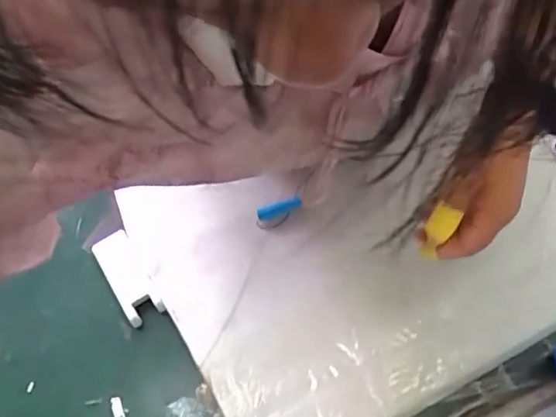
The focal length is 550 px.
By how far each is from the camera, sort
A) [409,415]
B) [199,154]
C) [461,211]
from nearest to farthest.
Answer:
1. [199,154]
2. [461,211]
3. [409,415]

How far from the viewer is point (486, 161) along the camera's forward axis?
0.43 metres

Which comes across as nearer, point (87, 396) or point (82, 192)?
point (82, 192)

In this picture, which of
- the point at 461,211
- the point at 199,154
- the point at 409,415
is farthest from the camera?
the point at 409,415

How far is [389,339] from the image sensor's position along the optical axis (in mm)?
545

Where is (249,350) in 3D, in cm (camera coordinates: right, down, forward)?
(-2.8, 14.0, 53.7)

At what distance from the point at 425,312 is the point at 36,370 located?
401 mm

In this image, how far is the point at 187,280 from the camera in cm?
56.6

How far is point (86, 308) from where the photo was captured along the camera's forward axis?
0.58 meters

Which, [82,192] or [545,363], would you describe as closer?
[82,192]

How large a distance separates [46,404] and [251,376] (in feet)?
0.67

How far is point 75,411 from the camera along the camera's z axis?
533 mm

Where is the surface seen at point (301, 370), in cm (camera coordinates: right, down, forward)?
(2.3, 15.8, 53.2)

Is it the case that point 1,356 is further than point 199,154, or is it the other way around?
point 1,356

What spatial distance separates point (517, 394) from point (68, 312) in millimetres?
457

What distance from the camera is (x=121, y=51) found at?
0.27 m

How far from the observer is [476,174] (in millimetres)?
437

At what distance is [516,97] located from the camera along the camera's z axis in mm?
433

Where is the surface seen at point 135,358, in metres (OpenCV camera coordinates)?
(-0.145, 0.153, 0.555)

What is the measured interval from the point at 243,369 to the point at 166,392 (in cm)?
8.0

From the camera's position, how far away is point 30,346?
0.57 meters

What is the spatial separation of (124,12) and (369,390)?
0.41 m
